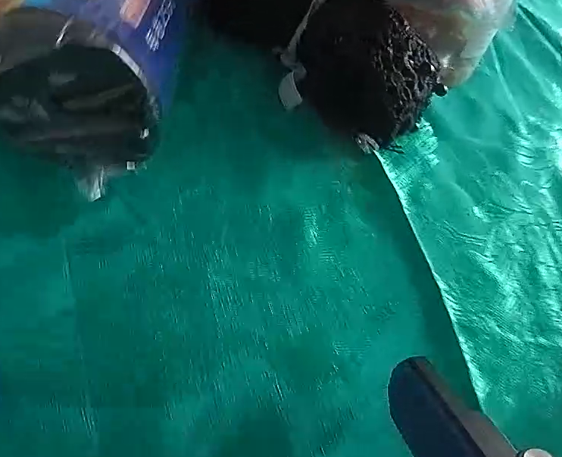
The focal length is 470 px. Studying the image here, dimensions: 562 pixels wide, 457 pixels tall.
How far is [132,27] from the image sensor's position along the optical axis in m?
0.112

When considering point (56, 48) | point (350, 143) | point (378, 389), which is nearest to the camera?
point (56, 48)

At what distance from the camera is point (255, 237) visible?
0.145m

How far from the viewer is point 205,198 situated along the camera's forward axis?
14.7 cm

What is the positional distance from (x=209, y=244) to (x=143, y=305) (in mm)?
28

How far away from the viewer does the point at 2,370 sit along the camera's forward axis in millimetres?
102

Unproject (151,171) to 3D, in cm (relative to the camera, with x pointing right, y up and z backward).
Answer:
(-4.2, 1.9, -14.8)

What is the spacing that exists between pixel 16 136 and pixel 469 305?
15.7 centimetres

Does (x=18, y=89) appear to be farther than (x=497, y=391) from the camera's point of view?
No

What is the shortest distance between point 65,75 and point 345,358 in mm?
109

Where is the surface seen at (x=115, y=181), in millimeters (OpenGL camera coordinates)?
(-53, 15, -142)

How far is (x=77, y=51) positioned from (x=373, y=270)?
0.108 metres

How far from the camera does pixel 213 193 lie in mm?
149

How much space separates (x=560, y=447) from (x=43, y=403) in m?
0.166

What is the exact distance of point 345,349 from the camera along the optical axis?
132mm

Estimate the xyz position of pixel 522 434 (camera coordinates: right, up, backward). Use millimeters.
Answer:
(83, -66, -129)

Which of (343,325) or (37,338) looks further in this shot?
(343,325)

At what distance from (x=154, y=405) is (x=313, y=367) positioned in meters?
0.045

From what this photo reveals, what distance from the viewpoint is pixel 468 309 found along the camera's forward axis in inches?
5.91

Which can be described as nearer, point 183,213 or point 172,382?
point 172,382

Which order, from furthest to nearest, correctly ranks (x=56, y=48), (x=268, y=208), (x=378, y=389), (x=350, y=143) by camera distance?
1. (x=350, y=143)
2. (x=268, y=208)
3. (x=378, y=389)
4. (x=56, y=48)

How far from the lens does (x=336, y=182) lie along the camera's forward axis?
16.5 centimetres

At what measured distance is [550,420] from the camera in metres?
0.134
